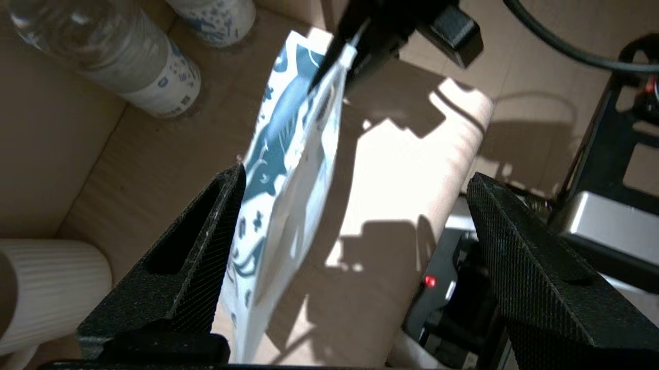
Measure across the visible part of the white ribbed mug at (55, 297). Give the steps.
Physical span: about 8.5 cm
Endpoints: (55, 240), (55, 337)
Span in pixels = 337 - 240 = 97 px
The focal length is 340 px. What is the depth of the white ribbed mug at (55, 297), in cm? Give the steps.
Depth = focal length * physical span / span in pixels = 340 * 8.5 / 97 = 29.8 cm
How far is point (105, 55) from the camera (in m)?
0.24
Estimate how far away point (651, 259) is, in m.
0.35
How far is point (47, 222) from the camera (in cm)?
33.9
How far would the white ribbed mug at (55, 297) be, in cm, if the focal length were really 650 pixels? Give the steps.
Depth = focal length * physical span / span in pixels = 650 * 8.5 / 97 = 57.0 cm
